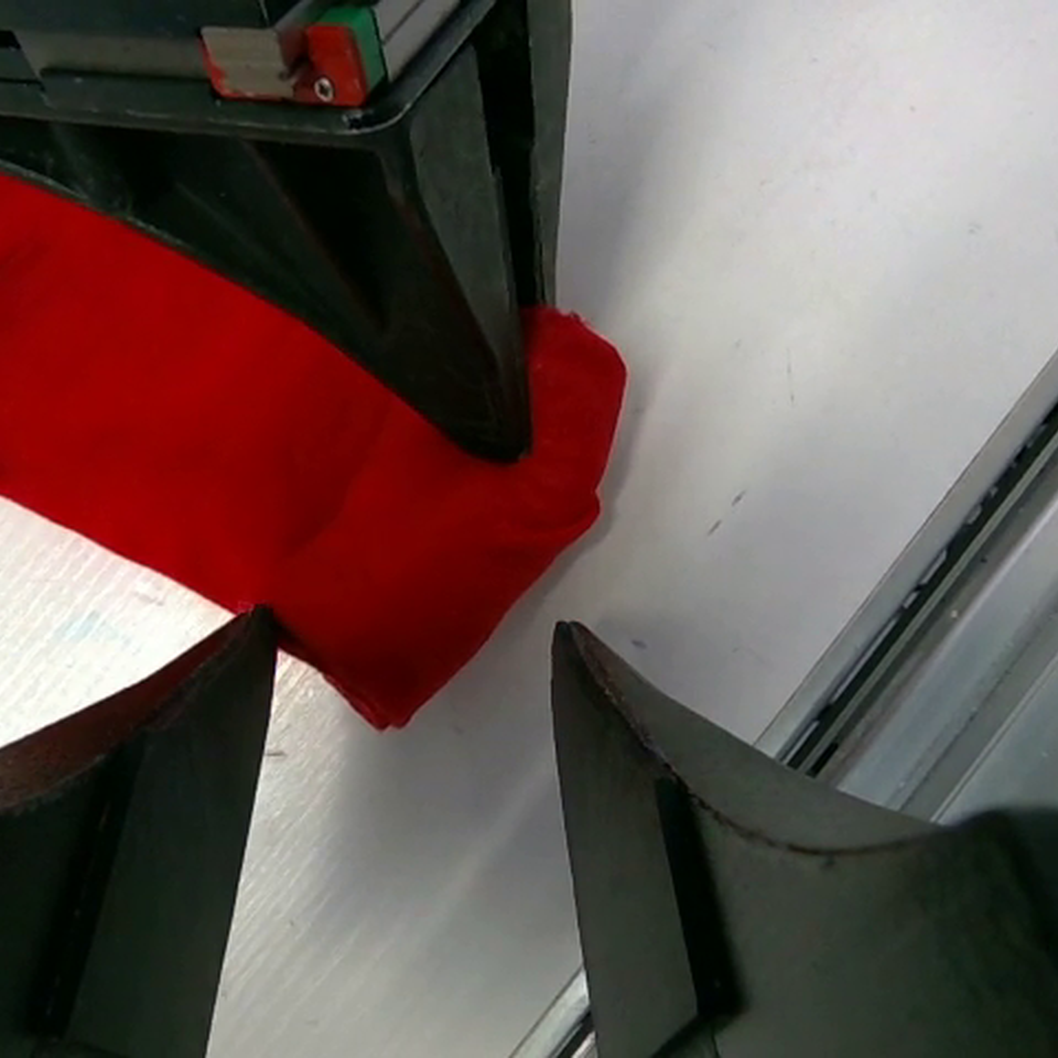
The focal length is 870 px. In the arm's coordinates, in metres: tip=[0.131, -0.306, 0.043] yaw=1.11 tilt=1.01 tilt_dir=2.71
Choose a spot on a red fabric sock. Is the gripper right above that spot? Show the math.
Red fabric sock: at (80, 369)
Where the gripper would land: (418, 637)
Offset right in the picture ≈ -0.075 m
Offset up in the picture ≈ 0.056 m
Picture right, in the arm's axes = (cos(yaw), sin(yaw)) = (cos(1.11), sin(1.11)) = (0.445, 0.896)
Picture up, in the arm's axes = (-sin(yaw), cos(yaw)) = (-0.896, 0.445)
Move = offset right × picture right + offset up × picture up = -0.075 × (0.445, 0.896) + 0.056 × (-0.896, 0.445) = (-0.084, -0.042) m
Goal = tip + move = (0.131, -0.306) + (-0.084, -0.042) = (0.047, -0.348) m
Distance to move = √((-0.084)² + (-0.042)²) = 0.094 m
Lined up (within 0.02 m)? 0.094 ≥ 0.02, so no
